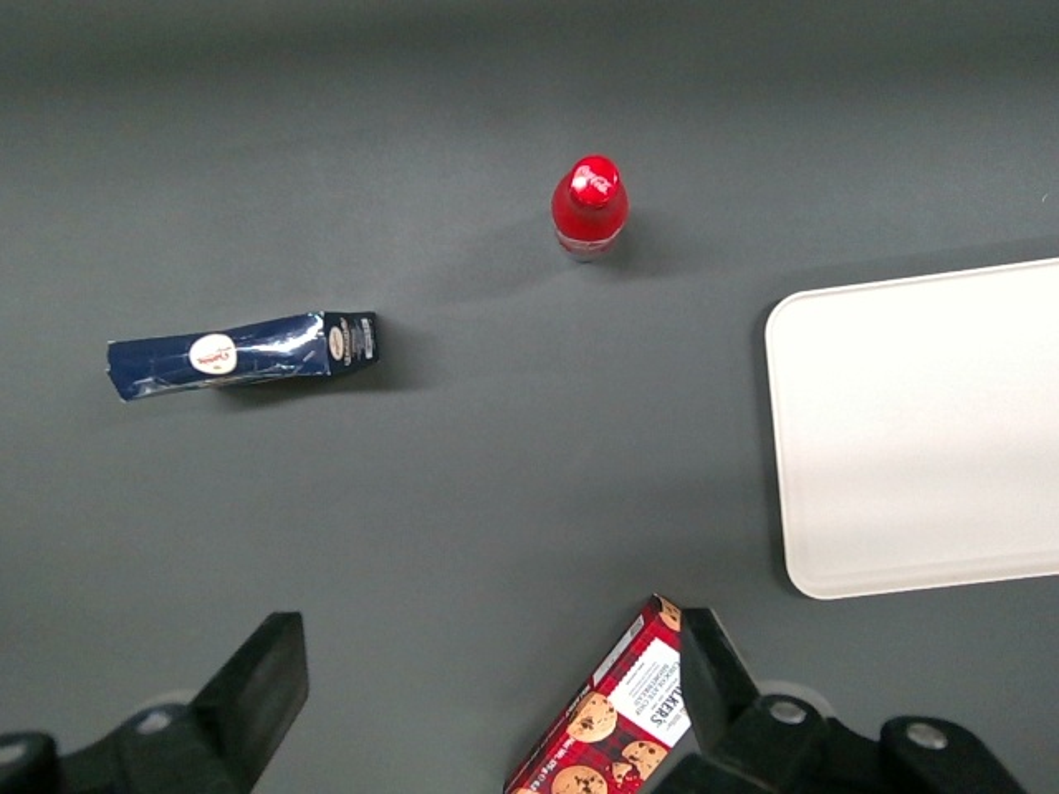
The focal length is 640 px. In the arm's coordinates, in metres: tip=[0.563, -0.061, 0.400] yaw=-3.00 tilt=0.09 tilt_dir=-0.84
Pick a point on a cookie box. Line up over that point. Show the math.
Cookie box: pixel (240, 356)
Where the gripper would land: (540, 424)
Error right in the picture: about -0.194 m
Error up in the picture: about 0.064 m
Picture right, in the arm's axes = (cos(yaw), sin(yaw)) = (cos(-3.00), sin(-3.00)) = (-0.990, -0.141)
Picture up, in the arm's axes = (-sin(yaw), cos(yaw)) = (0.141, -0.990)
Move = error right * picture right + error up * picture up = -0.194 * (-0.990, -0.141) + 0.064 * (0.141, -0.990) = (0.201, -0.036) m
Target = tip + move = (0.563, -0.061) + (0.201, -0.036) = (0.764, -0.097) m
Length of the move = sqrt(0.201^2 + (-0.036)^2) = 0.204 m
Already lined up (within 0.02 m)? 0.204 >= 0.02, so no
